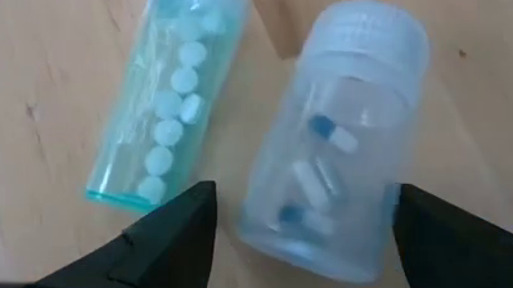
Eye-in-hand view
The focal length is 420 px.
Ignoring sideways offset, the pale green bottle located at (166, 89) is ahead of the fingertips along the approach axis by 1.0 cm.
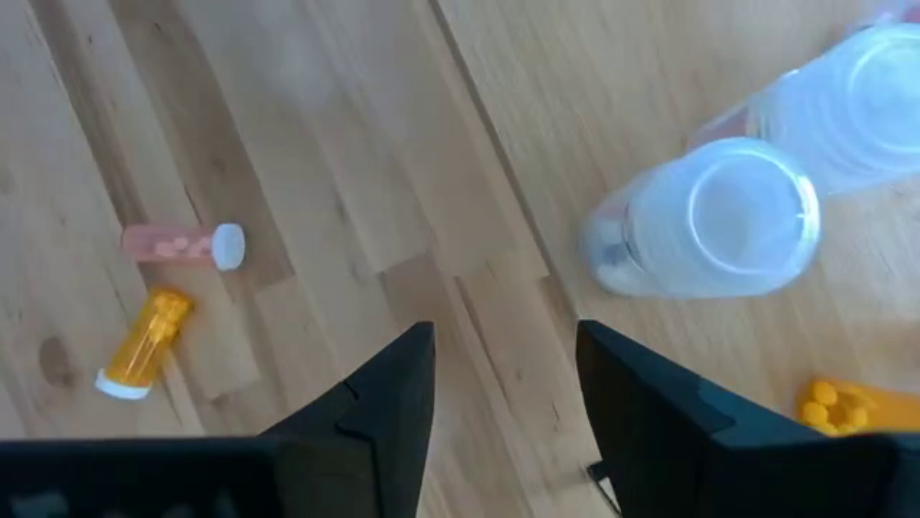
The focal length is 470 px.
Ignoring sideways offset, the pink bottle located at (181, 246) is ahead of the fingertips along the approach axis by 16.7 cm.
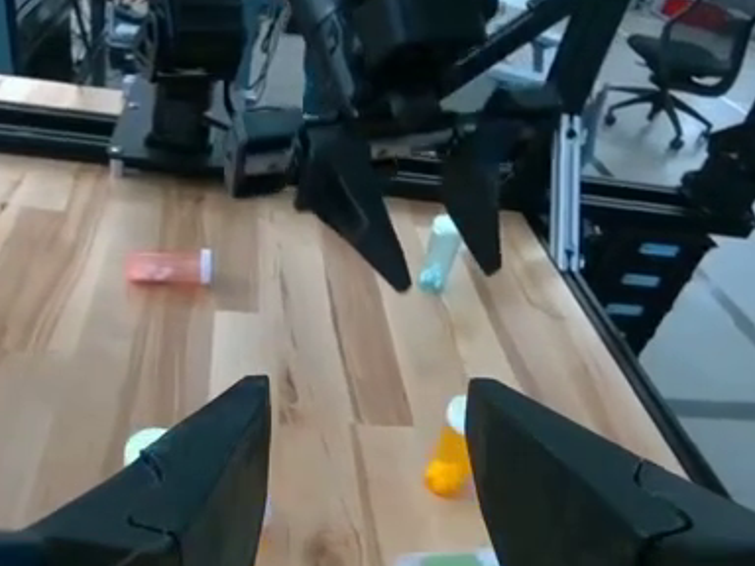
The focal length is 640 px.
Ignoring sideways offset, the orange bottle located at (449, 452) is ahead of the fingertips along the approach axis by 21.9 cm.
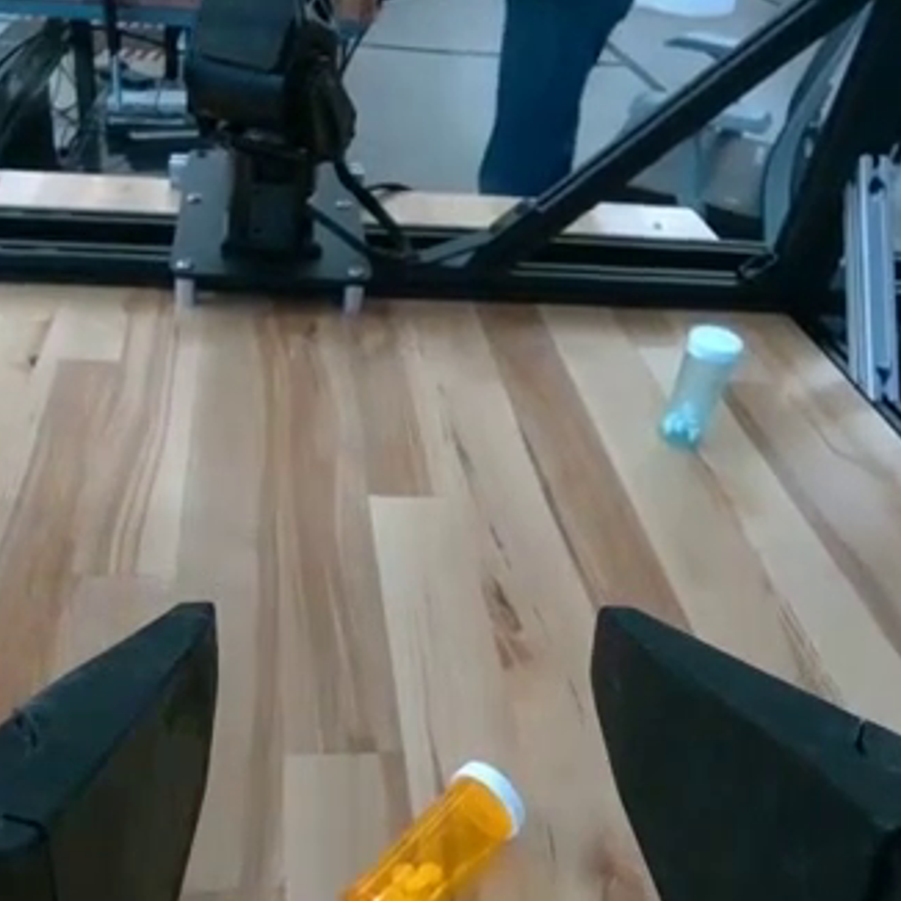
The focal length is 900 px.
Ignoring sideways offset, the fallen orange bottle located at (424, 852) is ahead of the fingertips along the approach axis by 13.3 cm.
